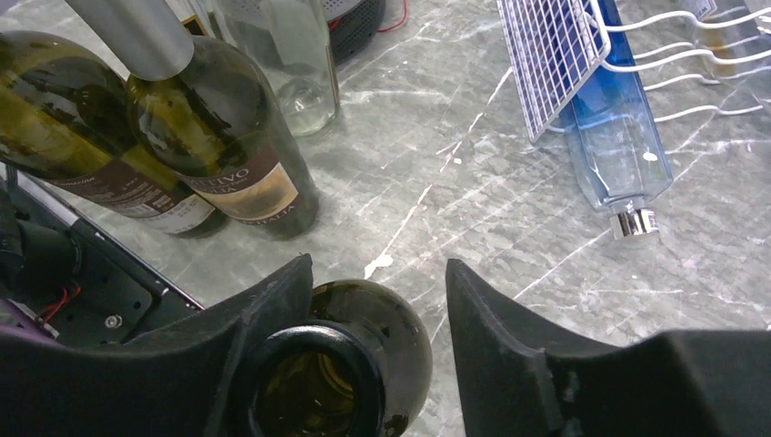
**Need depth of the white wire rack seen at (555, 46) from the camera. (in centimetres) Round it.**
Roughly 34 cm

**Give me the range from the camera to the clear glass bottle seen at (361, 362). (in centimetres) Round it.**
Roughly 8 cm

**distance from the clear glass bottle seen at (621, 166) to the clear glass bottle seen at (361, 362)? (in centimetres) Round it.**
Roughly 33 cm

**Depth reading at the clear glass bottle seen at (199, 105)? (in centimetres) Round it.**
Roughly 18 cm

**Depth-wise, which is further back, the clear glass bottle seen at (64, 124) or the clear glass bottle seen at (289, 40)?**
The clear glass bottle seen at (289, 40)

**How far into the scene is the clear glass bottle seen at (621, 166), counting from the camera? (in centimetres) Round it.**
Roughly 33 cm

